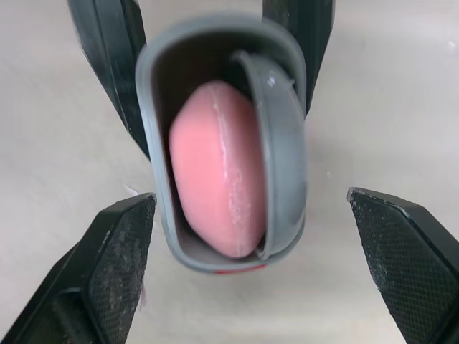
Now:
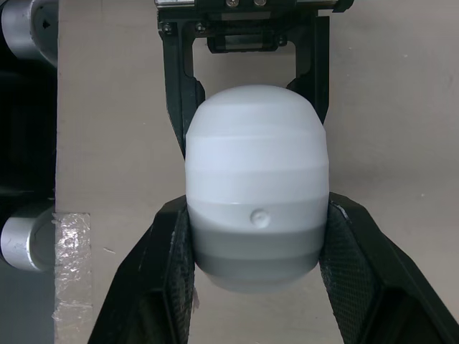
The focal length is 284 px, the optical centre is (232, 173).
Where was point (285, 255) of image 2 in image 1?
moved
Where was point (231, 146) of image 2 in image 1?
moved
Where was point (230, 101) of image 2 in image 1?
moved
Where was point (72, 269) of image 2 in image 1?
out of view
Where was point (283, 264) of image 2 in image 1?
moved
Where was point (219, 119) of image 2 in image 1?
moved
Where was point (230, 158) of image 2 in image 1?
moved
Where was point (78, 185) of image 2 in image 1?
out of view
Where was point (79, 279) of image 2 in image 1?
out of view
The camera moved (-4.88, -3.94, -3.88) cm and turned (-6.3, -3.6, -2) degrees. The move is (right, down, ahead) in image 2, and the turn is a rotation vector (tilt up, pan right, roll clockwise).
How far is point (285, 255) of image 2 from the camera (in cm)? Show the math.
Match in image 1: it moved, so can't triangulate
Depth by eye ≈ 7.6 cm
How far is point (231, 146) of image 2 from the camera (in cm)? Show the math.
Match in image 1: it moved, so can't triangulate
Depth by eye ≈ 7.5 cm
